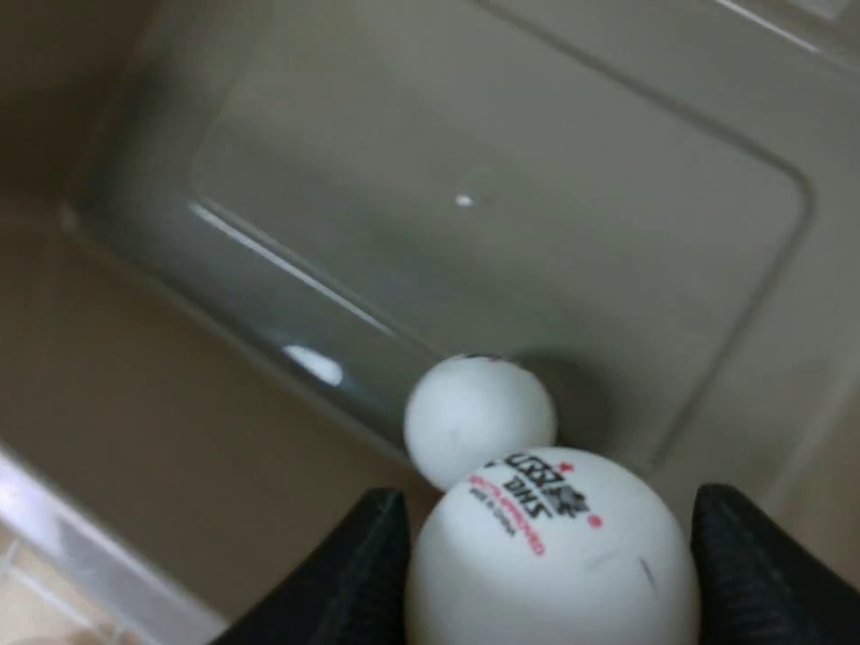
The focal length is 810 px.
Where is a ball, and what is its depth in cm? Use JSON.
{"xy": [550, 563], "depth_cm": 9.1}
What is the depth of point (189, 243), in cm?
26.0
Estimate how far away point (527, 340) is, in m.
0.239
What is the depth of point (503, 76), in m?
0.243
